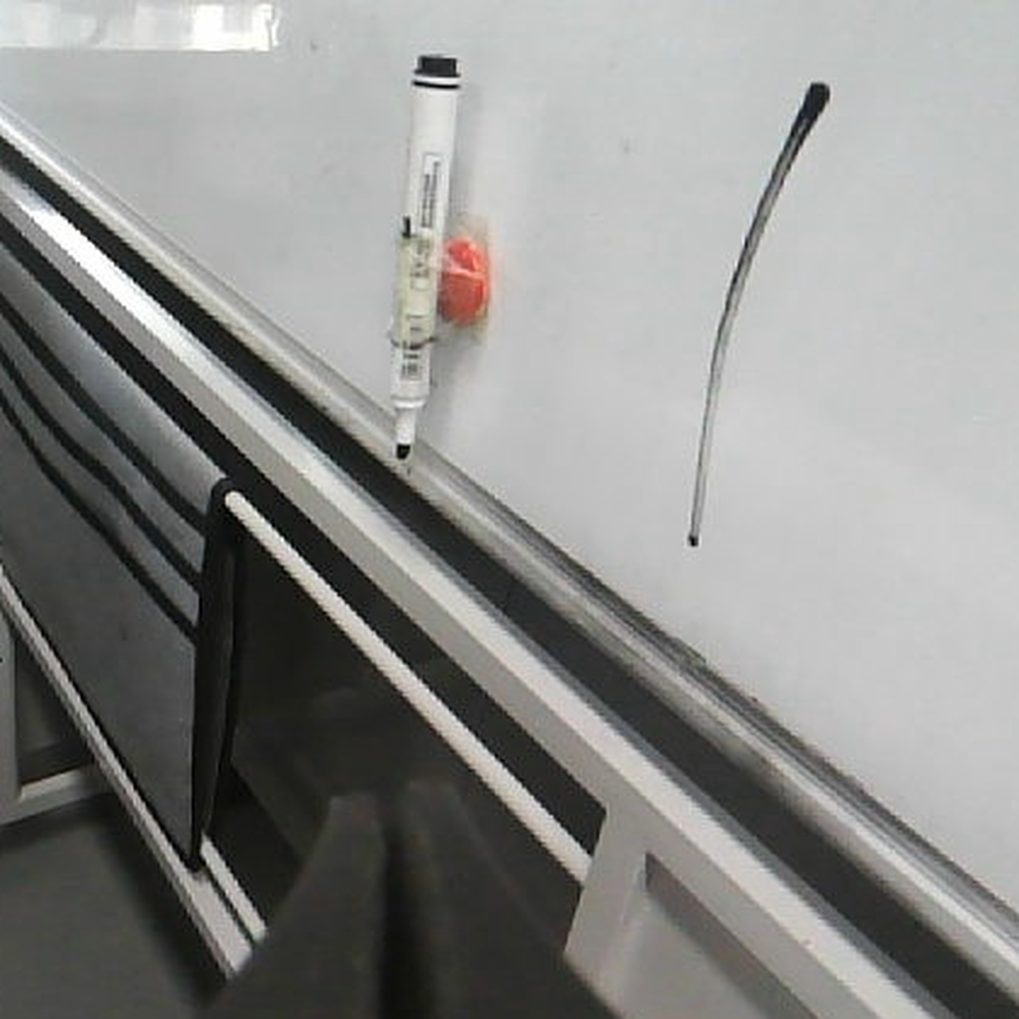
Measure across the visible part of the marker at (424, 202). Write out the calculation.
Actual size ≈ 13.8 cm
Opposite edges: (400, 457), (439, 56)
Size in the image = sqrt((439 - 400)^2 + (457 - 56)^2) = 403 px
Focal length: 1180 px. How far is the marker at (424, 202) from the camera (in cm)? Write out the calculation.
Distance = focal length * actual size / size in the image = 1180 * 13.8 / 403 = 40.4 cm
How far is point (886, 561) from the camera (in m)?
0.302
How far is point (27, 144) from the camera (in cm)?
78.2
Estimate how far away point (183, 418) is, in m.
0.690
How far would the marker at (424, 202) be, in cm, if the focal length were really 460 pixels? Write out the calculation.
Distance = focal length * actual size / size in the image = 460 * 13.8 / 403 = 15.8 cm
